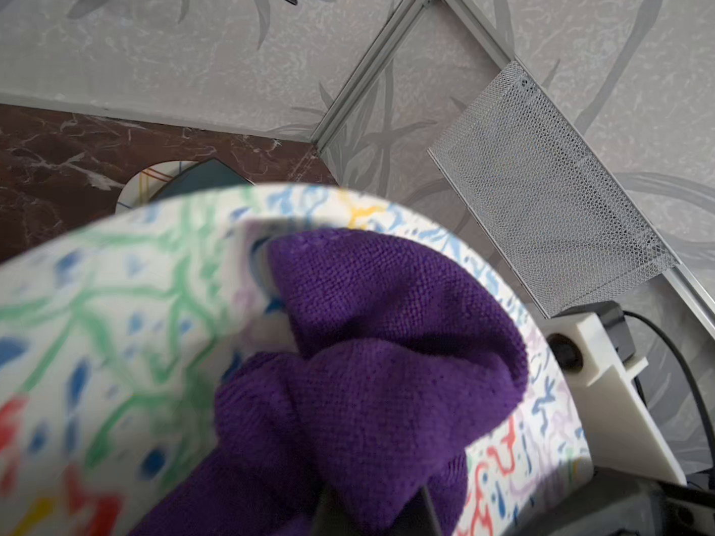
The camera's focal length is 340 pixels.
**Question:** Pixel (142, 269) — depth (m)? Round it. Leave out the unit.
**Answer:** 0.08

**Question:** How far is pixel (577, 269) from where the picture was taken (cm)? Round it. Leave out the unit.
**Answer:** 57

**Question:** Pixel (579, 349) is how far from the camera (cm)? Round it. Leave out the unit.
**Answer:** 17

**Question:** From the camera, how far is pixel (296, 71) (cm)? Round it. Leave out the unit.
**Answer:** 63

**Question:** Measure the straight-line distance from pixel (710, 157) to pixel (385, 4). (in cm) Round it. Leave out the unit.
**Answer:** 57

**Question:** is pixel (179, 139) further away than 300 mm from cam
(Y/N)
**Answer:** Y

